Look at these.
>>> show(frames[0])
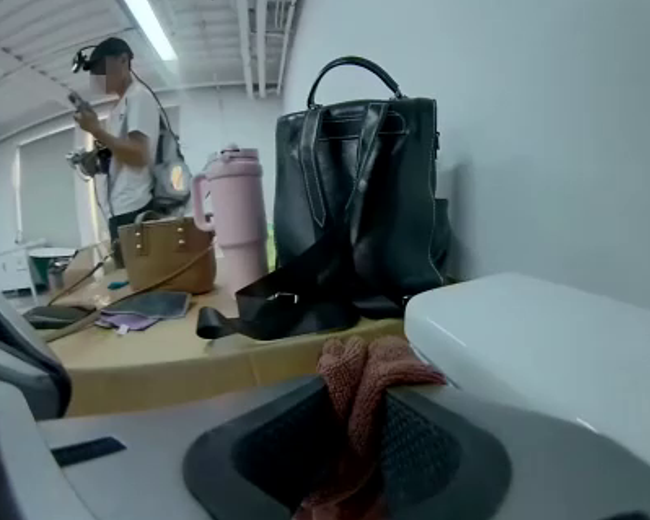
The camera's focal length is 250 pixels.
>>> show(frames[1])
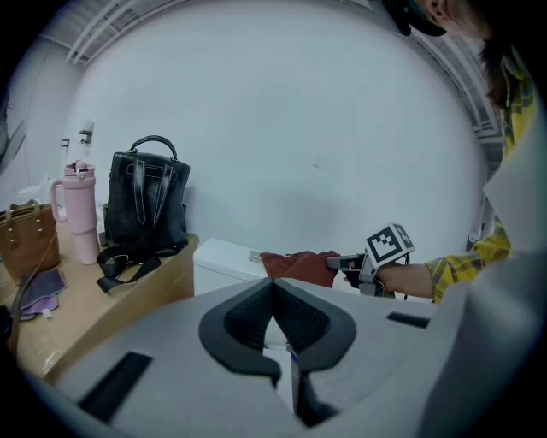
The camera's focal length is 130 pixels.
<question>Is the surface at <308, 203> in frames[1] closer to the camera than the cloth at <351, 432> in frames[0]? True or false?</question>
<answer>False</answer>
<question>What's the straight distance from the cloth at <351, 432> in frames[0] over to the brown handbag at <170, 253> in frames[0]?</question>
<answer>Around 49.1 cm</answer>
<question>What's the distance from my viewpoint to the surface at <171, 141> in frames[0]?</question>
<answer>Around 113.7 cm</answer>
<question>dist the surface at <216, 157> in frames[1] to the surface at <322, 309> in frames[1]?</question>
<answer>Around 53.5 cm</answer>
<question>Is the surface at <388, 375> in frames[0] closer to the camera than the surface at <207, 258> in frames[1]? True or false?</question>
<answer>True</answer>
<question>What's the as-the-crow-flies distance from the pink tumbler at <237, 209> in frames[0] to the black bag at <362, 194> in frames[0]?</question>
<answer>Around 21.6 cm</answer>
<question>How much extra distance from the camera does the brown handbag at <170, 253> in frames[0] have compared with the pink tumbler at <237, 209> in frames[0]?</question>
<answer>Around 6.7 cm</answer>
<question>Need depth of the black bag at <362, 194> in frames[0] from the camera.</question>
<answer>Around 28.6 cm</answer>
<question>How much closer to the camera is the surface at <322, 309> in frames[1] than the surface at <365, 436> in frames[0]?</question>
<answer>3.3 cm</answer>
